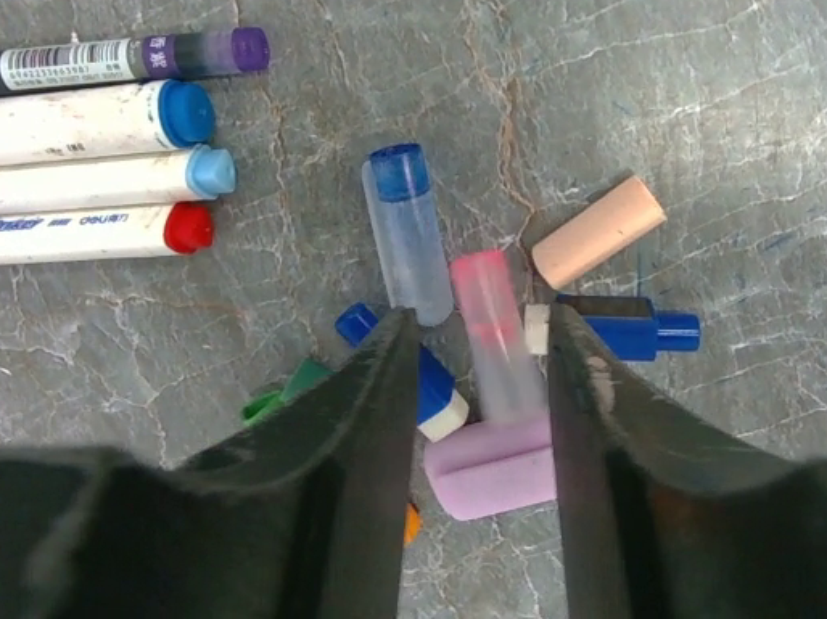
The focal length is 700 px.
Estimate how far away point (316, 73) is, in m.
0.157
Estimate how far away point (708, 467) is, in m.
0.067
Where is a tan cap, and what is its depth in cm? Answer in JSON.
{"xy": [625, 213], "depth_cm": 15.5}
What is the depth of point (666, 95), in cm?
15.3
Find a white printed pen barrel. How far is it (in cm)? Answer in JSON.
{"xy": [132, 119], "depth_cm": 14.8}
